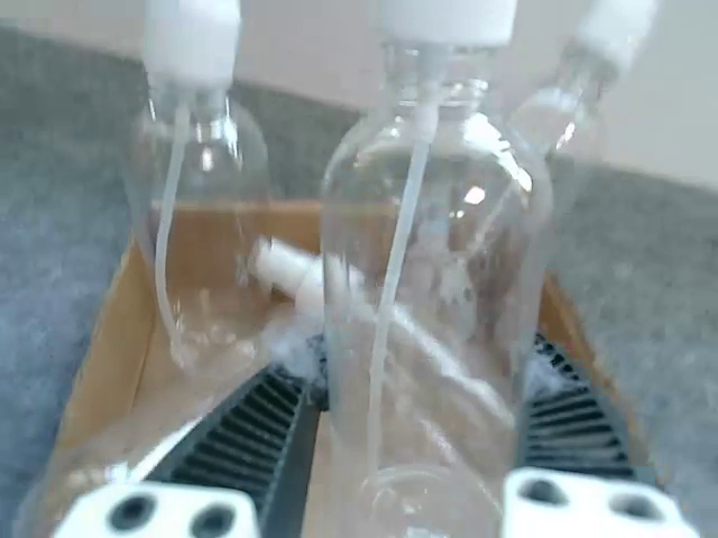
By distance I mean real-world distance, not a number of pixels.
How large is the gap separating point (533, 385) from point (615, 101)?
280 millimetres

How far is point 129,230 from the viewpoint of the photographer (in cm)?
23.8

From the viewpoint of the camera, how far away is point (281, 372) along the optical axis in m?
0.110

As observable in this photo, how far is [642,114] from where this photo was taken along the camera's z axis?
316mm

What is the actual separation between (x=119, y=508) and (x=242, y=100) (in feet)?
1.004

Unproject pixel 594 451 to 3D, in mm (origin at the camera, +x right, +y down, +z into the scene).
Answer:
(37, 29, 81)

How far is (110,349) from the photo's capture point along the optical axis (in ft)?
0.517

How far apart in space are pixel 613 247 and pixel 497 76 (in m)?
0.130

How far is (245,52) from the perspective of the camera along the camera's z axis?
346mm

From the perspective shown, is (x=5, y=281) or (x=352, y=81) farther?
(x=352, y=81)

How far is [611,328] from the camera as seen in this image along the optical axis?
0.224m

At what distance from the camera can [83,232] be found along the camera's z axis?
0.232 meters

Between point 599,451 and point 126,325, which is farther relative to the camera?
point 126,325

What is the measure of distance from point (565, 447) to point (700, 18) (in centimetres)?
29.5

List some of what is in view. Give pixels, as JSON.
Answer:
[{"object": "held bottle", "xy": [439, 224]}]

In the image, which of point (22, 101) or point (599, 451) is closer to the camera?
point (599, 451)

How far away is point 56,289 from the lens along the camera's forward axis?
0.207m

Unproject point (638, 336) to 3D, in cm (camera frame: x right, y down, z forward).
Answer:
(12.2, 2.9, 22.2)
